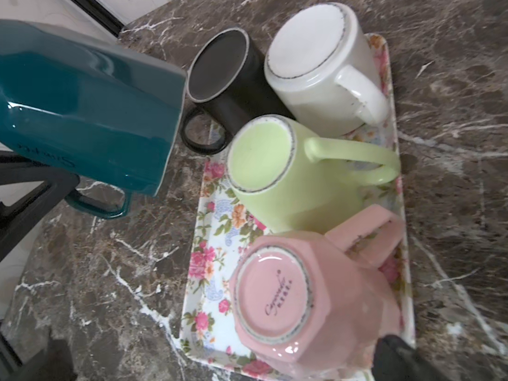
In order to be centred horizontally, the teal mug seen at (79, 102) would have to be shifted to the right.
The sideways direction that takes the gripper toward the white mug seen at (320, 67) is right.
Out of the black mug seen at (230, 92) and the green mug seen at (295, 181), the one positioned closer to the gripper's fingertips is the green mug.
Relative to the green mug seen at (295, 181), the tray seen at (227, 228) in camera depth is farther.
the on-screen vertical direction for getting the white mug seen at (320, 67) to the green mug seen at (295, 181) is down
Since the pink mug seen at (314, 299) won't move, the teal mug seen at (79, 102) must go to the right in the image to meet it.
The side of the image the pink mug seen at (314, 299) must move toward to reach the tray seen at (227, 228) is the left.
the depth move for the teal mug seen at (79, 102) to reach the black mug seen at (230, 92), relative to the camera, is farther
